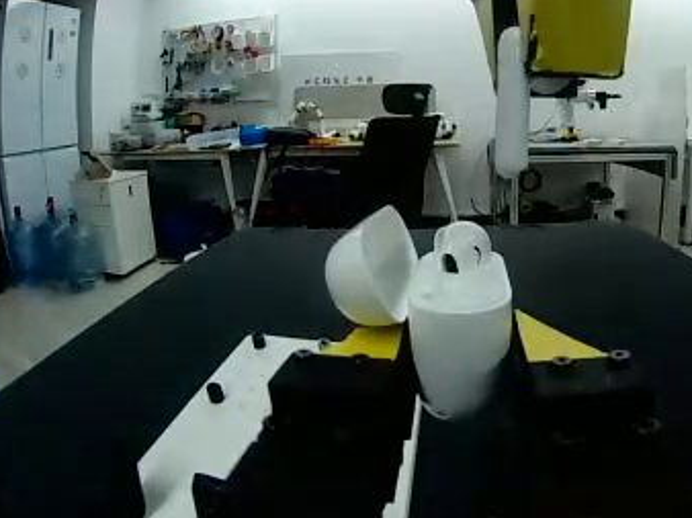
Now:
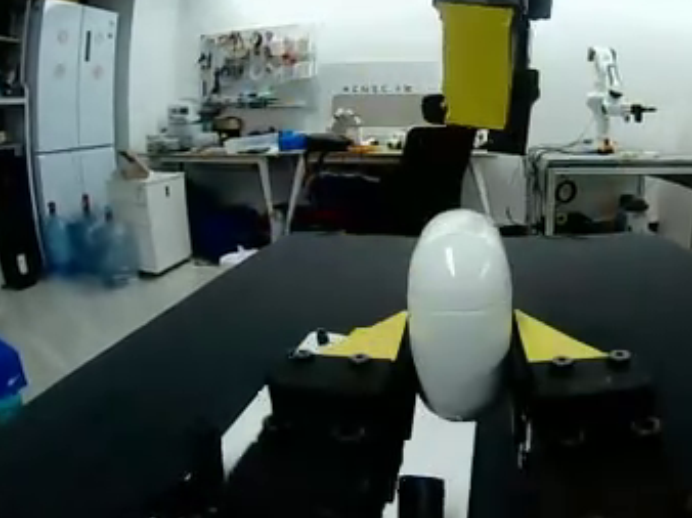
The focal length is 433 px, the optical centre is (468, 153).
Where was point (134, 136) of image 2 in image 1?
[97, 135]
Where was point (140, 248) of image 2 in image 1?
[105, 250]
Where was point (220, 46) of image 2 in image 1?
[182, 40]
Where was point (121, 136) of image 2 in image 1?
[85, 135]
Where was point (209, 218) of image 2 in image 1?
[173, 216]
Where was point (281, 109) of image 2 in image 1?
[243, 103]
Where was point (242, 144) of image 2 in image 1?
[204, 140]
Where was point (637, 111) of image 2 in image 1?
[602, 98]
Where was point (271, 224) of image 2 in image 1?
[234, 220]
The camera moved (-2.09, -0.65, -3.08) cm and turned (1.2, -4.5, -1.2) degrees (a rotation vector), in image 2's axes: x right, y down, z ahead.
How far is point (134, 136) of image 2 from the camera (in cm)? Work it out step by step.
In image 1: (97, 135)
Lens distortion: too large to triangulate
Depth by eye ≈ 270.9 cm
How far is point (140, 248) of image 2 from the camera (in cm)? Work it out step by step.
In image 1: (105, 250)
Lens distortion: too large to triangulate
Depth by eye ≈ 209.5 cm
